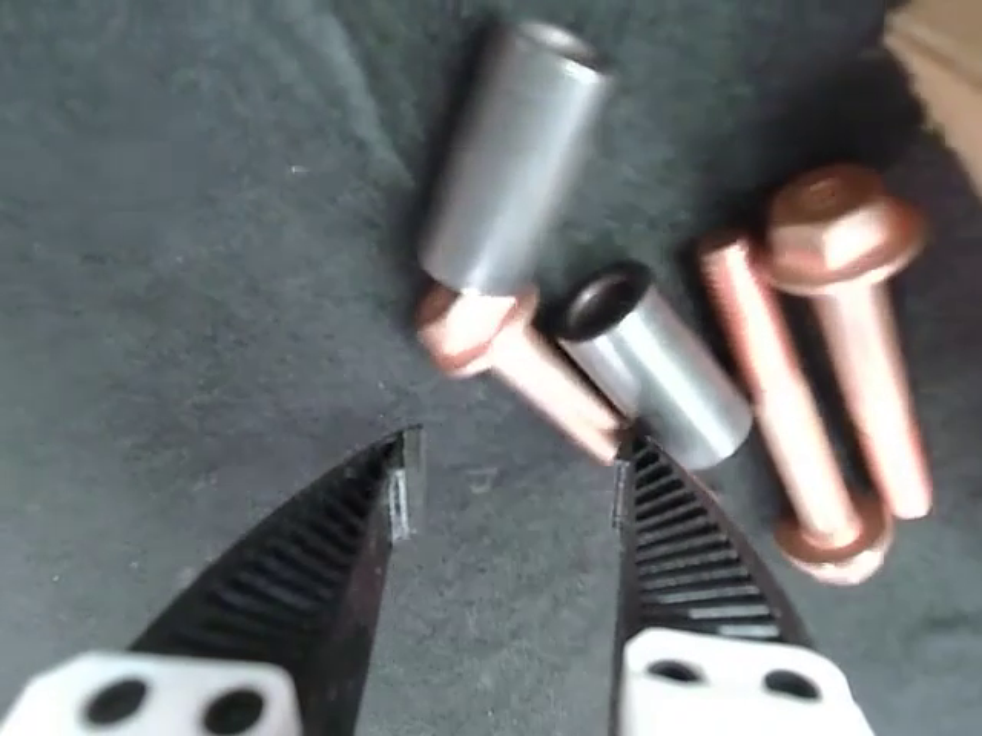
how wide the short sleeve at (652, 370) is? 0.7 inches wide.
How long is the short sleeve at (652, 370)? I'd guess 1.6 inches.
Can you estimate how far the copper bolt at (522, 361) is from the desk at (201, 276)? Roughly 2.2 inches in a straight line.
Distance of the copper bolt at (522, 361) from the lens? The camera is 4.6 inches from the copper bolt at (522, 361).
